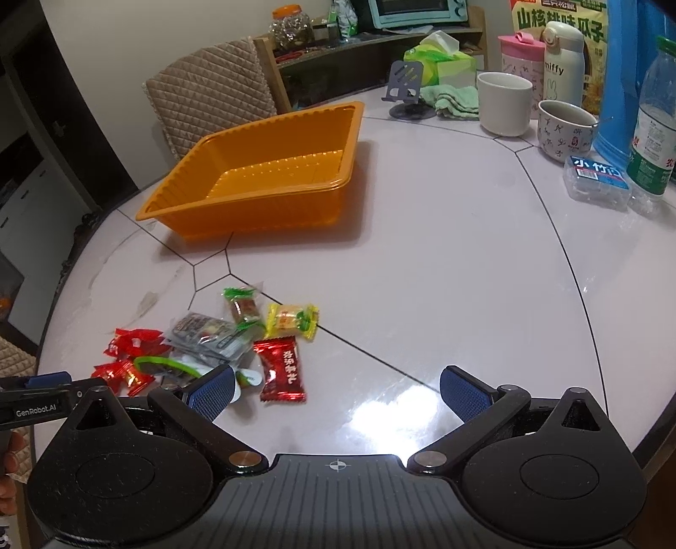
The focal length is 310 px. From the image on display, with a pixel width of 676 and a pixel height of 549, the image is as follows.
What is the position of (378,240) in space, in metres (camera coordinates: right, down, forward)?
(0.040, -0.050, 0.306)

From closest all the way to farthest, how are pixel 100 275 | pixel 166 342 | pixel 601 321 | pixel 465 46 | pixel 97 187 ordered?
pixel 601 321
pixel 166 342
pixel 100 275
pixel 465 46
pixel 97 187

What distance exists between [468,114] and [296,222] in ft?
1.111

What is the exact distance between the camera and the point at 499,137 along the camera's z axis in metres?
0.383

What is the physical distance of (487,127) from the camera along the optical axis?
15.20 inches

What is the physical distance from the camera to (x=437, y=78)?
474 mm

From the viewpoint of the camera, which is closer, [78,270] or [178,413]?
[178,413]

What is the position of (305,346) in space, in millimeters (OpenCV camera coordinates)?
(-26, 45, 254)

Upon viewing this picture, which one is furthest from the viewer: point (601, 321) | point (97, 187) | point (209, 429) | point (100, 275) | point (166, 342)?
point (97, 187)

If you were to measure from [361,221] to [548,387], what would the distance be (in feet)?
0.787

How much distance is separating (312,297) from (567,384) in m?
0.226

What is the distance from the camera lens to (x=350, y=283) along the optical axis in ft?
0.928

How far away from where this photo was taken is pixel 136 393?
24.8 cm

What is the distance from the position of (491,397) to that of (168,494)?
0.314 feet

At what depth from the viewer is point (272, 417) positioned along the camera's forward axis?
223 mm

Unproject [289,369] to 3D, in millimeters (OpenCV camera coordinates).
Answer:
(-36, 58, 229)

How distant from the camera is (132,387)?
0.803ft

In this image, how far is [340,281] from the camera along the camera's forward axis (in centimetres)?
28.6

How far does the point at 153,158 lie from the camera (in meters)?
1.193

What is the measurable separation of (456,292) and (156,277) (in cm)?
34.8

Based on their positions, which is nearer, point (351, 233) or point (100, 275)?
point (351, 233)

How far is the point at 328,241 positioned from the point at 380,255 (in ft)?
0.192
